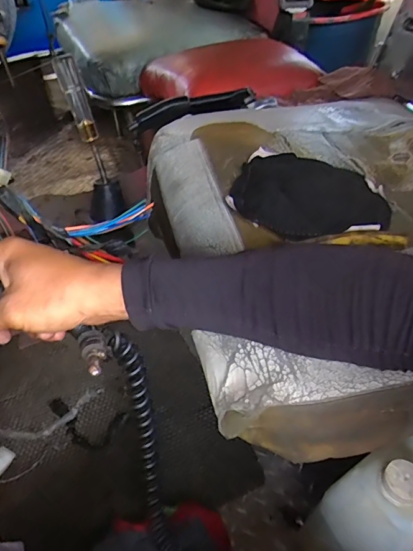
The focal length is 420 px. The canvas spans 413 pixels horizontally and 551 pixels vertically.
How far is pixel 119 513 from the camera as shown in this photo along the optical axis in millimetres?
543

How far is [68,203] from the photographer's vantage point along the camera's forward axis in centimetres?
116.6

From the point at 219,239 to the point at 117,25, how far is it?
1.380 metres

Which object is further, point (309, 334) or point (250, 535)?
point (250, 535)

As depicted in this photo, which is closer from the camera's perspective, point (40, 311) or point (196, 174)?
point (40, 311)

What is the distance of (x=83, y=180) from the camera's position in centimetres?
125.7

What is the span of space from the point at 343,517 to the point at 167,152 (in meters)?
0.471

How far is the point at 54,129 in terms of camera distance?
1599mm

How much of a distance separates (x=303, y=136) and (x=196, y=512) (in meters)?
0.525

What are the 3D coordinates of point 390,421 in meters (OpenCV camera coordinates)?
(0.143, 0.114, 0.327)

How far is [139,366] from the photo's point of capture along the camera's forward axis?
1.361ft

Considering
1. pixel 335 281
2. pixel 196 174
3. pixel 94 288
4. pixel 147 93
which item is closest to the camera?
pixel 335 281

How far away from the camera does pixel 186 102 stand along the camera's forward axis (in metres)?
0.692

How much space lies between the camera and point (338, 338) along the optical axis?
0.284m

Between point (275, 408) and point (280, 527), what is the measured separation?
0.312 metres

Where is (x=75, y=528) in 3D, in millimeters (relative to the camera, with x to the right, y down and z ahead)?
(-165, 319, 530)

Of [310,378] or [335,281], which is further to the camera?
[310,378]

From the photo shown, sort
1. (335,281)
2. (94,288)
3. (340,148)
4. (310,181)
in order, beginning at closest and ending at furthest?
1. (335,281)
2. (94,288)
3. (310,181)
4. (340,148)

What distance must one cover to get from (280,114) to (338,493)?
537mm

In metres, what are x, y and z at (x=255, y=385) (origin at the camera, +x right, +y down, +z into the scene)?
(0.038, 0.086, 0.328)

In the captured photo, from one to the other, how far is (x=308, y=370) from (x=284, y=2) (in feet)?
3.059

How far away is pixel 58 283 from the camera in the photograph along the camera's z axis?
0.312 meters

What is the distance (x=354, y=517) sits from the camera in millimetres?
376
